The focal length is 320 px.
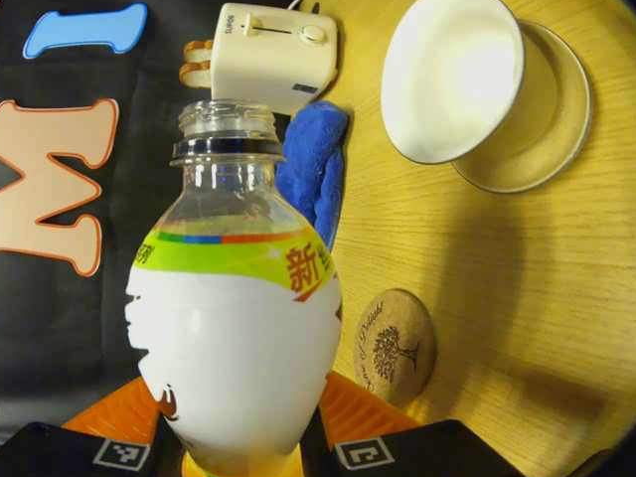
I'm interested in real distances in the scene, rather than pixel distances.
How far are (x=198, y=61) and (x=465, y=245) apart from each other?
19.67 inches

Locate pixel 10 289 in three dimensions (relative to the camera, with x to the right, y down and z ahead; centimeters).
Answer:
(-63.4, 13.4, 42.8)

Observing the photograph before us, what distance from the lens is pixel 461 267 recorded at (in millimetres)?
203

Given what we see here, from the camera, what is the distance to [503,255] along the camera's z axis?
16.9 centimetres

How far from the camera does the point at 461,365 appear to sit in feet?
0.604

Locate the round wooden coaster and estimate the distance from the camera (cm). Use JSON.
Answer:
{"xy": [394, 348], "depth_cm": 25.9}

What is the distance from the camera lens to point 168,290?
2.84 inches

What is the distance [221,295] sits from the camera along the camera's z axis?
72 mm

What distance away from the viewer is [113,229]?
519mm

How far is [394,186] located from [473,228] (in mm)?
113

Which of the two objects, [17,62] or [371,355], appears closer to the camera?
[371,355]

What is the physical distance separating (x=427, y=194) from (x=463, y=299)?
9.9 cm

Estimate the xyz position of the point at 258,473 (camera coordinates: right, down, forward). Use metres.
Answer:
(-0.016, 0.105, 0.092)

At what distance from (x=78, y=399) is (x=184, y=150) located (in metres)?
0.830

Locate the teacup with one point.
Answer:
[451,85]

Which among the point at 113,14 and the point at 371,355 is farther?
the point at 113,14

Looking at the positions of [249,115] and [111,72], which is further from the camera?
[111,72]

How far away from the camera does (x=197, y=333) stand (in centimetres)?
7.0

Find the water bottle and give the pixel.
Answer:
[233,334]

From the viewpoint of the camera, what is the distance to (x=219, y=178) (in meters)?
0.089
